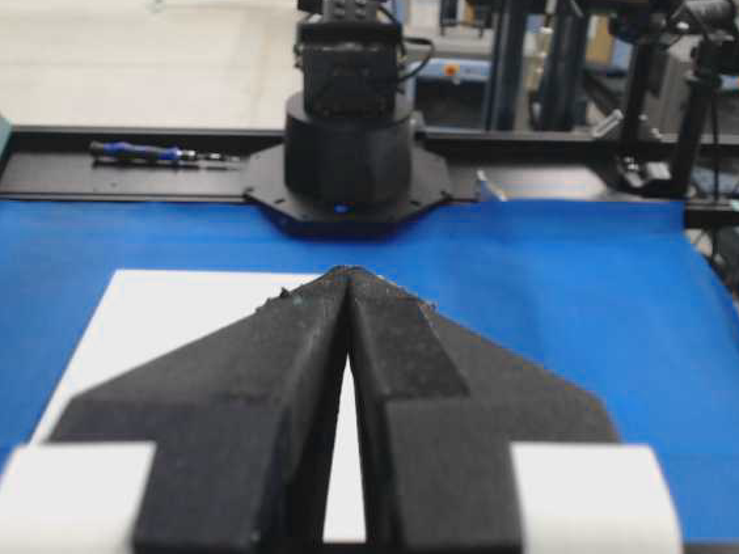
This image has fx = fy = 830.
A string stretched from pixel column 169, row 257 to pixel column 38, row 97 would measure 94.2 in.
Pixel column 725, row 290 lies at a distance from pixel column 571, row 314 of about 23.0 in.
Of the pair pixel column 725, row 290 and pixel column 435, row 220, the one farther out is pixel column 435, row 220.
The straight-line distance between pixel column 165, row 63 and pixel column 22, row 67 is 20.9 in.
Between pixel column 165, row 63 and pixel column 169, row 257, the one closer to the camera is pixel column 169, row 257.
